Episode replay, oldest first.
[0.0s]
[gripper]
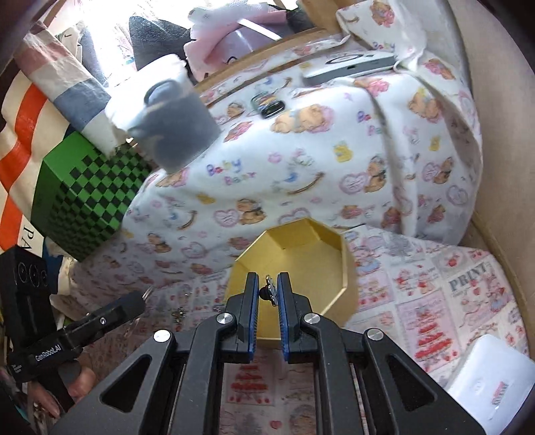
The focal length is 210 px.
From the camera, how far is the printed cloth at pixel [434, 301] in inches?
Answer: Maybe 5.3 inches.
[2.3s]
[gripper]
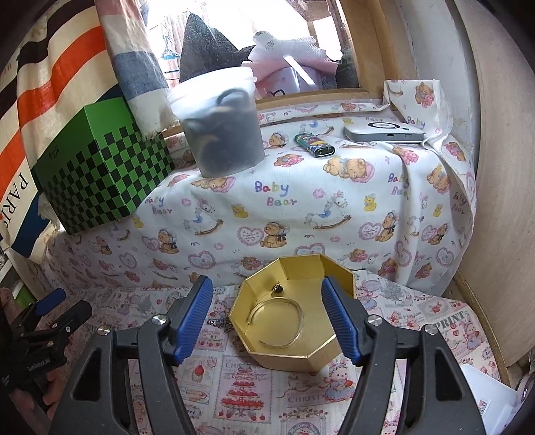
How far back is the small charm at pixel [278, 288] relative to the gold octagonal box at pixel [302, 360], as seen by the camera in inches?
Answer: My estimate is 4.3 inches.
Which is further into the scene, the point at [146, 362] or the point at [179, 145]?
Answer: The point at [179, 145].
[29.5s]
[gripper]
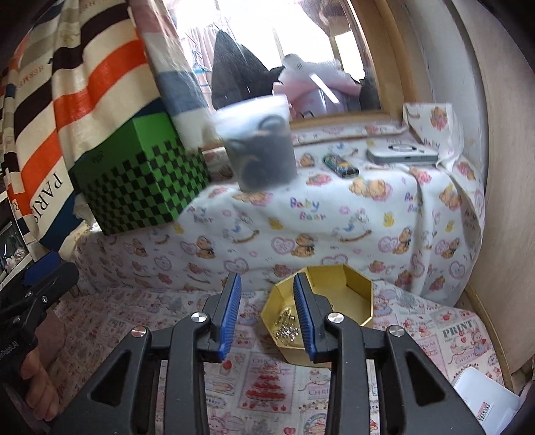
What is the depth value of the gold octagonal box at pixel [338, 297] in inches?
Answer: 9.5 inches or so.
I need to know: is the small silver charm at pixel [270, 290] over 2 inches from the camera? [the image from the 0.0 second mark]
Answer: yes
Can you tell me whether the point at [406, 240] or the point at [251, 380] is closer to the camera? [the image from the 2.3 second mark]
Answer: Closer: the point at [251, 380]
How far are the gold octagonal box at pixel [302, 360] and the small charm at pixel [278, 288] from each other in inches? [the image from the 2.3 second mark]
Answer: That's roughly 4.5 inches.
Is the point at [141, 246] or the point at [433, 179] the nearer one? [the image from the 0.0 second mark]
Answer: Pretty sure it's the point at [433, 179].
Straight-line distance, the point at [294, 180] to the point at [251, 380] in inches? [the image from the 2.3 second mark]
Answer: It comes to 7.7 inches.
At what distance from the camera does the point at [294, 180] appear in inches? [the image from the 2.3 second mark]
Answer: About 7.1 inches from the camera.
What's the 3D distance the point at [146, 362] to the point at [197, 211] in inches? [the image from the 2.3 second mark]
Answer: roughly 6.9 inches
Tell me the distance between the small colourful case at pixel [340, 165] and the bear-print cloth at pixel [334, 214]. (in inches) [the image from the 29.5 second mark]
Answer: About 2.6 inches, straight-line.
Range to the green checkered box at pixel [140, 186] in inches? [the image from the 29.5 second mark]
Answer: It's about 8.3 inches away.
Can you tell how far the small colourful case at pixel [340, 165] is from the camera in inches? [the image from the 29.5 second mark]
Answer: Depth: 9.0 inches.
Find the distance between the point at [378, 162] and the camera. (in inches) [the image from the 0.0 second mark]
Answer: Maybe 6.5 inches.
